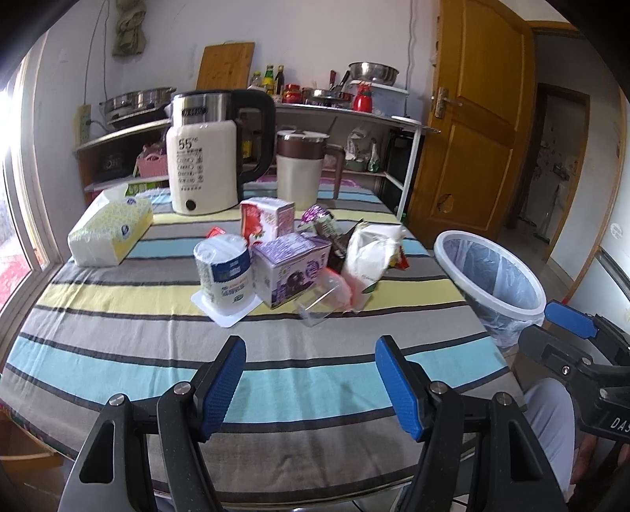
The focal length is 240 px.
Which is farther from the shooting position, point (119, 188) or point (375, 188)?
point (375, 188)

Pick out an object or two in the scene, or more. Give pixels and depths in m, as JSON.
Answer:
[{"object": "pink carton", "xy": [268, 219], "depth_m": 0.243}, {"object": "beige jug", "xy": [299, 169], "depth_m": 0.372}, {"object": "white yogurt cup", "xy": [226, 272], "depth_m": 0.190}, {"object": "tissue pack", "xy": [110, 229], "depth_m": 0.235}, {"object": "striped table", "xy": [118, 355], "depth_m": 0.157}, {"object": "wooden door", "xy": [477, 130], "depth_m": 0.936}]

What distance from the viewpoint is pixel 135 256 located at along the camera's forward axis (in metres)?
0.273

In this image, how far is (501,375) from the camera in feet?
0.572

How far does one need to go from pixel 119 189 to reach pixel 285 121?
1.152 metres

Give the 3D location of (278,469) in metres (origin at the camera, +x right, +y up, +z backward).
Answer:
(-0.021, -0.121, -0.114)

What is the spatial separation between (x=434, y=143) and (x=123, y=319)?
54.83 inches

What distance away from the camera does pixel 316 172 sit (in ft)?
1.270

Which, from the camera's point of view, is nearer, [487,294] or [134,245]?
[487,294]

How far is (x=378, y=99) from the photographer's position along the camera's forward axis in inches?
38.45

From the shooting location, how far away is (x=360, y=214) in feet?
1.417

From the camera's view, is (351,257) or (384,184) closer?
(351,257)

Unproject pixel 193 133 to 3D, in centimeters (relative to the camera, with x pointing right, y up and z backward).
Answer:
(-18.7, 22.3, -29.9)

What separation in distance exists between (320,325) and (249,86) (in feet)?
4.610

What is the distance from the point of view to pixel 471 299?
0.933ft

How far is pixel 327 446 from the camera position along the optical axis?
0.429ft

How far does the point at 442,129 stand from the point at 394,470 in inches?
54.54

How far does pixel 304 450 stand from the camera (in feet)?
0.417
